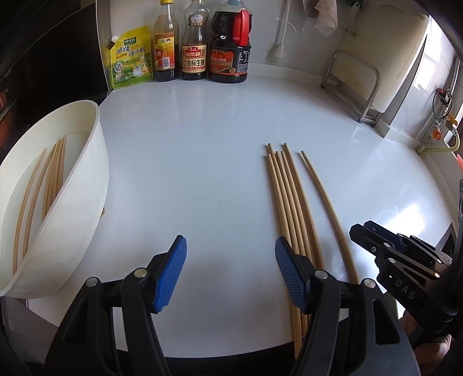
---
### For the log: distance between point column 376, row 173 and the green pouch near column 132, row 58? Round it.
Approximately 64 centimetres.

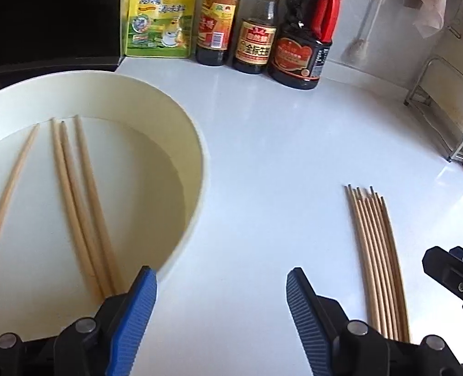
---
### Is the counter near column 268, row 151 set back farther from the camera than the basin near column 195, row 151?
Yep.

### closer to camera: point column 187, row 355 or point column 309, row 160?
Point column 187, row 355.

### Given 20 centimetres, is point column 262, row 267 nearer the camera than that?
Nope.

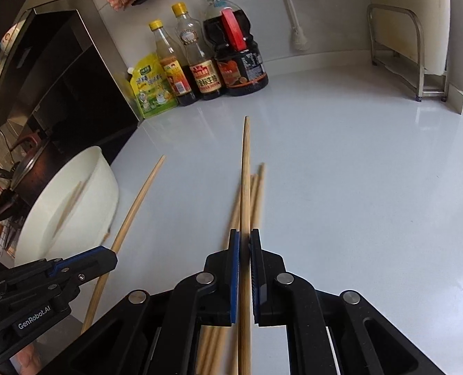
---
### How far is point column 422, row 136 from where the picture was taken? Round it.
Approximately 20 centimetres.

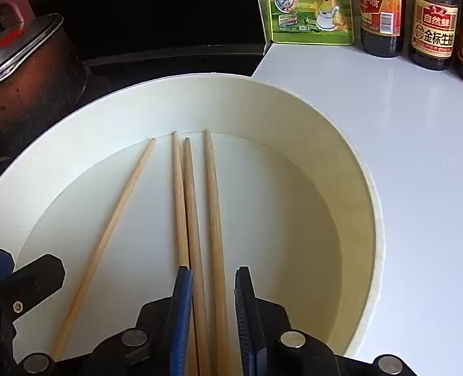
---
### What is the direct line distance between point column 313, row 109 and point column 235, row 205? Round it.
Approximately 9 centimetres.

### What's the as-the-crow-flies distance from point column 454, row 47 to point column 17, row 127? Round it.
Approximately 55 centimetres.

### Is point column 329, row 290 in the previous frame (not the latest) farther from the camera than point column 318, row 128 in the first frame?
Nope.

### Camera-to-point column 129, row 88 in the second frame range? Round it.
Approximately 26 centimetres.

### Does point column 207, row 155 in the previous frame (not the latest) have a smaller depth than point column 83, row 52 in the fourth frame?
Yep.

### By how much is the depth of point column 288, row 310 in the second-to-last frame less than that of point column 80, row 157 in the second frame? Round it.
18 centimetres.

